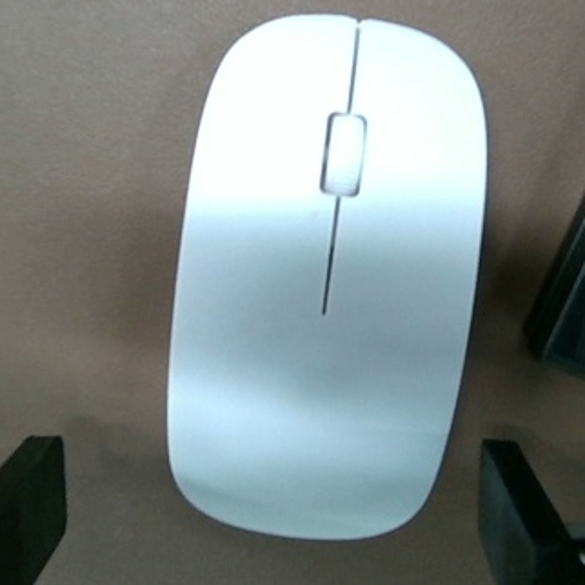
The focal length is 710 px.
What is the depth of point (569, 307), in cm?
14.1
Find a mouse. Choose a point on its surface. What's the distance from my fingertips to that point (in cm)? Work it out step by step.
Where the fingertips would meet: at (273, 455), depth ≈ 16.4 cm
Mouse: at (331, 240), depth ≈ 13.3 cm
Ahead = object depth − fingertip depth = 13.3 − 16.4 = -3.1 cm
Right of the fingertips ≈ 1.3 cm
Down from the fingertips ≈ -5.3 cm
Distance = √(ahead² + right² + down²) = √((-3.1)² + 1.3² + (-5.3)²) = 6.3 cm
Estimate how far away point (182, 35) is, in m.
0.148
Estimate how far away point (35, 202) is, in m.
0.153
